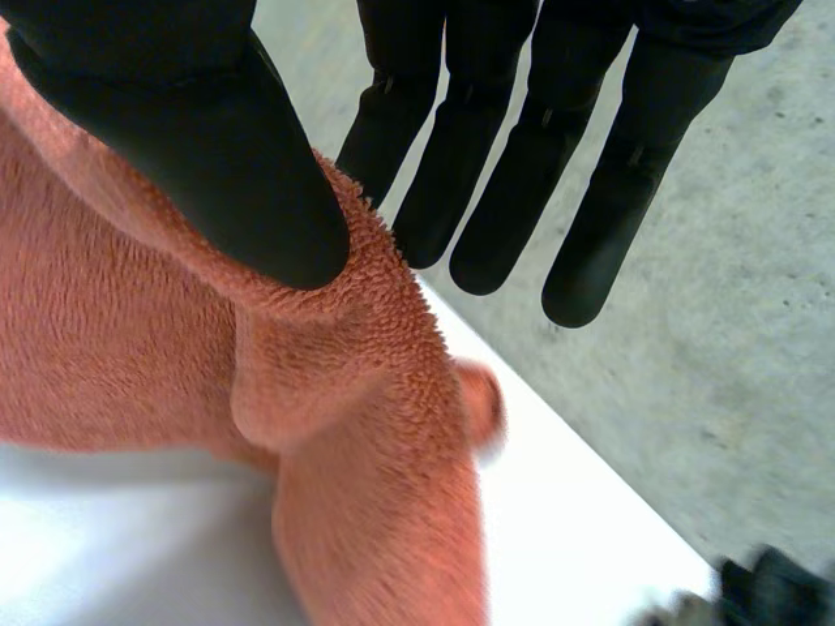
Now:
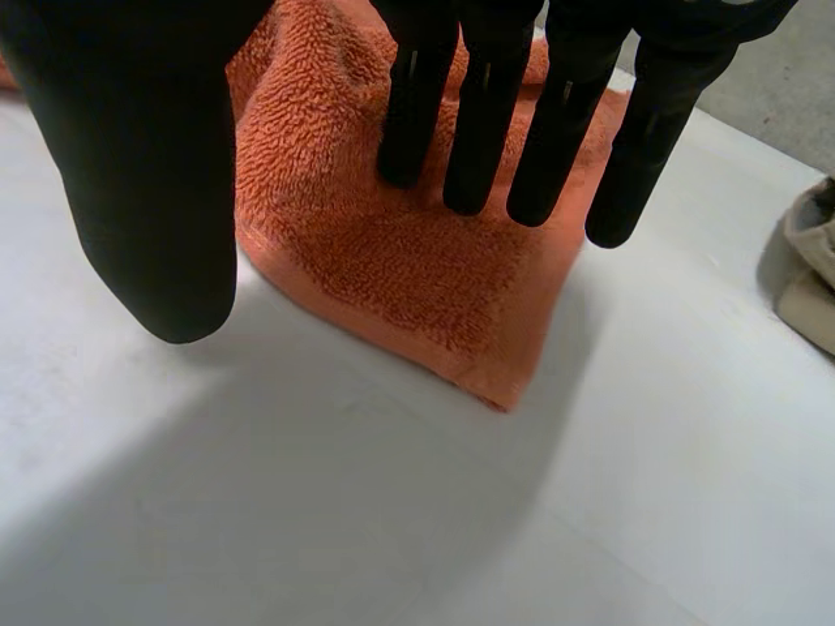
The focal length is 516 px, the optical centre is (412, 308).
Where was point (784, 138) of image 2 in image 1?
[650, 493]
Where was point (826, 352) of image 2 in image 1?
out of view
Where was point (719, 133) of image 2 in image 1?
[599, 484]
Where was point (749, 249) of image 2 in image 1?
out of view
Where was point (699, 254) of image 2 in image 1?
out of view
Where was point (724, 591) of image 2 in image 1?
out of view
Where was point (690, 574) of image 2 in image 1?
out of view
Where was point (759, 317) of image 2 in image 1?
out of view
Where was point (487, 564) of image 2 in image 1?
out of view
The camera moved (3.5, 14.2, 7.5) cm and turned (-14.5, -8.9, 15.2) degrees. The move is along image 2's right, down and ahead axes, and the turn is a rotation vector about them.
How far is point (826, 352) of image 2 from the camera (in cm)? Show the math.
Match in image 1: out of view, so can't triangulate
Depth by eye ≈ 20.3 cm
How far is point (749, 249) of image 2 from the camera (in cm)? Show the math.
Match in image 1: out of view, so can't triangulate
Depth by eye ≈ 25.9 cm
